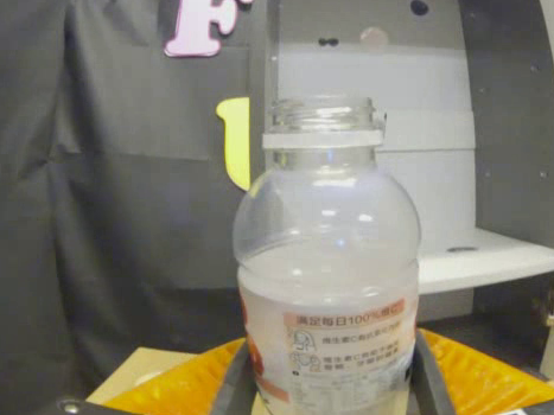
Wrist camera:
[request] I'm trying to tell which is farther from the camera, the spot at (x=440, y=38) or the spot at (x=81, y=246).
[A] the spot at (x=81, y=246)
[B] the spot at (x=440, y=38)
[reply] A
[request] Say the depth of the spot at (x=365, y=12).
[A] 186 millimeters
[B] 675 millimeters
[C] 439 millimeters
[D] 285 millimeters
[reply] C
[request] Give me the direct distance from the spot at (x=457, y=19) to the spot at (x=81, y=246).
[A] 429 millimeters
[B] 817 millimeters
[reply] B
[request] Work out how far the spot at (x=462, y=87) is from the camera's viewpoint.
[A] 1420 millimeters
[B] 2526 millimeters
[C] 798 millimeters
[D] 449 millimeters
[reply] D
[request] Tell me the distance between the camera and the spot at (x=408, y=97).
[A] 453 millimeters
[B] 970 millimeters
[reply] A
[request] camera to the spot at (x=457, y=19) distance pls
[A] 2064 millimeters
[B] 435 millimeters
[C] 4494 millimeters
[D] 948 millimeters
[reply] B
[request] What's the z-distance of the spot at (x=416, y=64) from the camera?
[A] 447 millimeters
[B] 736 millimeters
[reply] A
